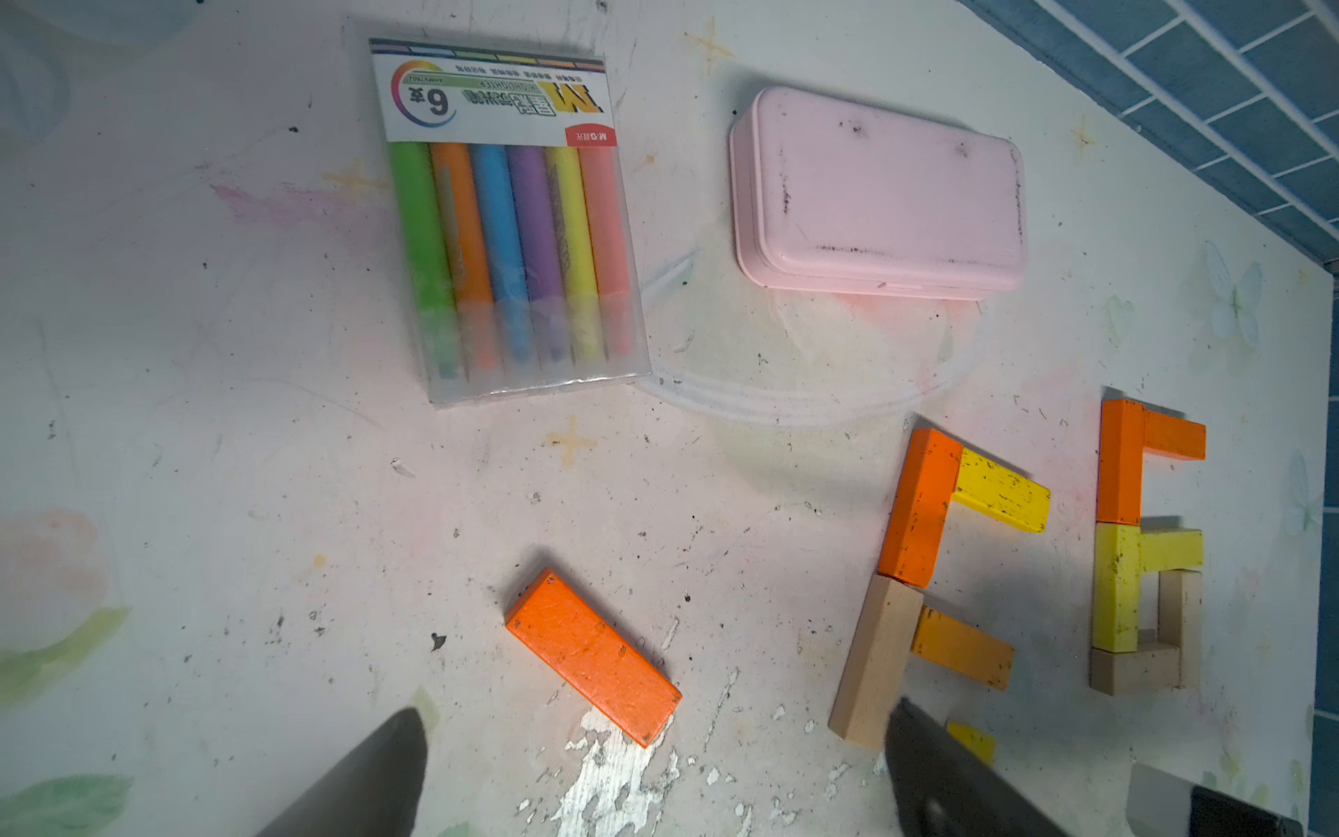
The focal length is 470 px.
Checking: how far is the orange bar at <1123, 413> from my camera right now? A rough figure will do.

36 centimeters, roughly.

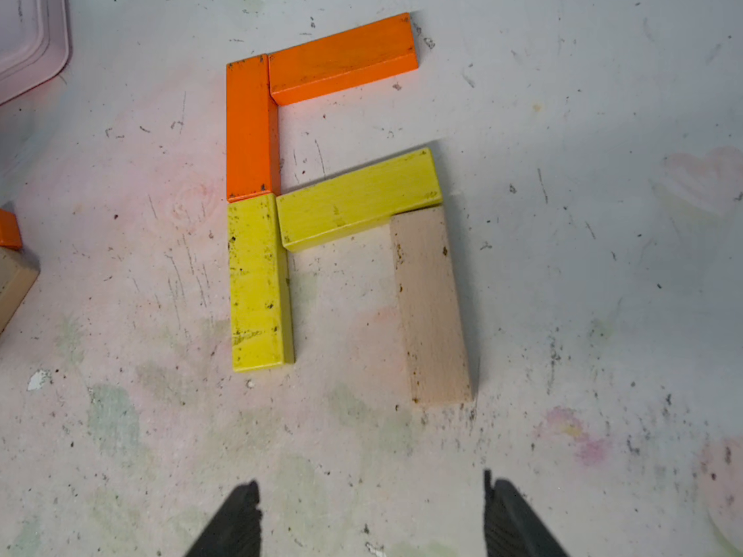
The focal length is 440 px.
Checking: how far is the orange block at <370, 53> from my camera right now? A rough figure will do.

26 centimeters, roughly.

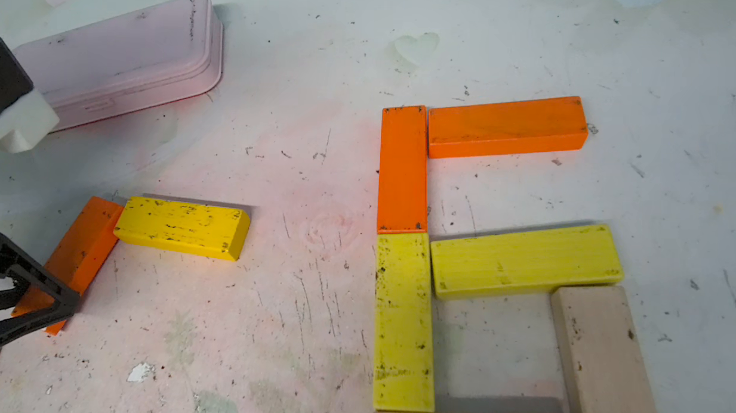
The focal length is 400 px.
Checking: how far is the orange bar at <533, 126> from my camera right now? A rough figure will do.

24 centimeters, roughly.

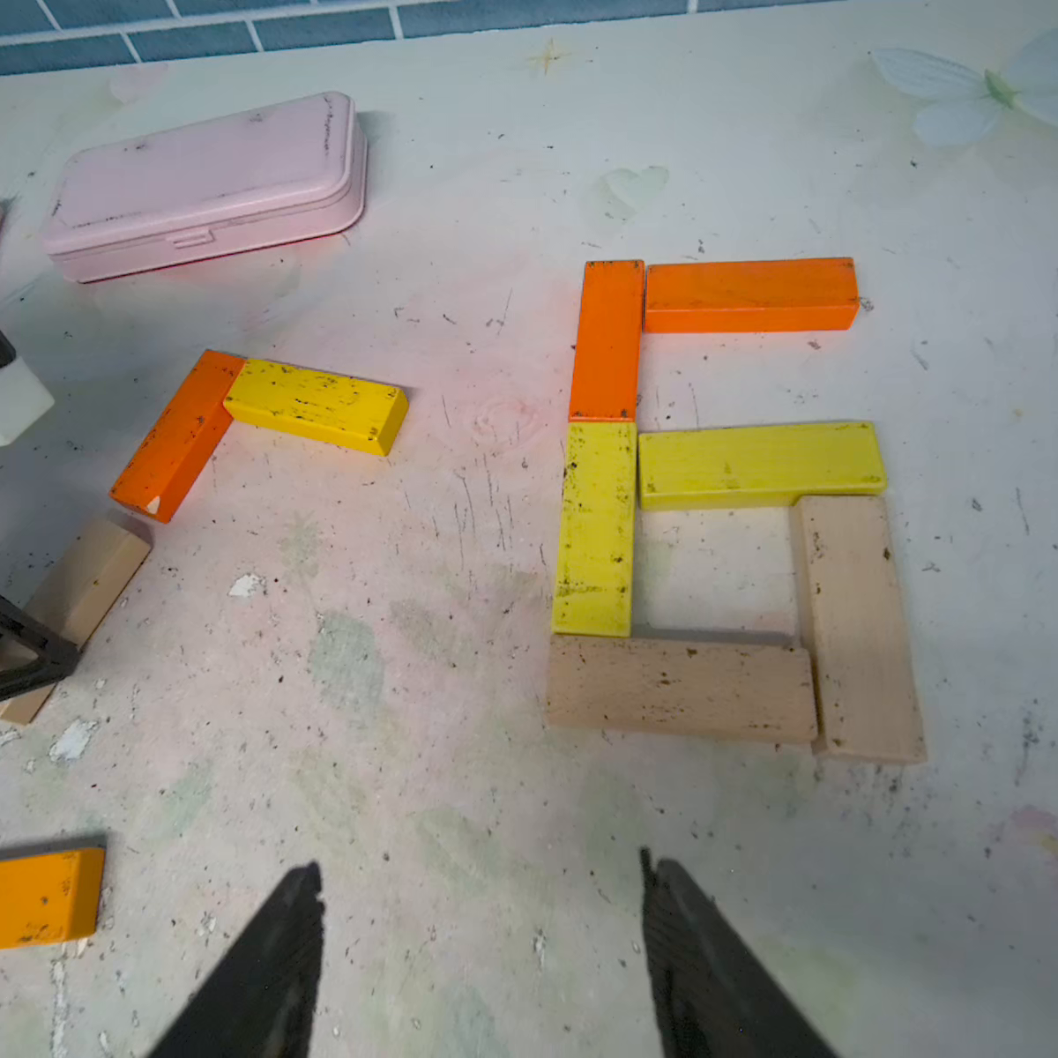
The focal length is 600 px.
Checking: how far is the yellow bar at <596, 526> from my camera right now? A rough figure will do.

24 centimeters, roughly.

